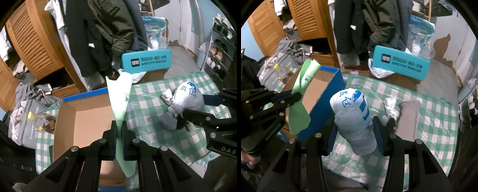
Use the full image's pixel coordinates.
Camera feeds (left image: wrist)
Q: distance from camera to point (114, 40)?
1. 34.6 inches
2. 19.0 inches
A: 2.
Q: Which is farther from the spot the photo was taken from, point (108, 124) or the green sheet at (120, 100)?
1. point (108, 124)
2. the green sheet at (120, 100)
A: 1.
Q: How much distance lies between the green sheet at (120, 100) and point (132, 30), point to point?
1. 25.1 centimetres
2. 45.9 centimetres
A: 2.
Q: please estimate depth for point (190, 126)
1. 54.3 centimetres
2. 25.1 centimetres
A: 2.
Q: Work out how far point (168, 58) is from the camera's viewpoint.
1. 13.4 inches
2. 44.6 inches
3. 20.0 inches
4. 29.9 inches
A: 3.
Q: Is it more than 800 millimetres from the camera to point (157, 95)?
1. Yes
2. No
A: 2.
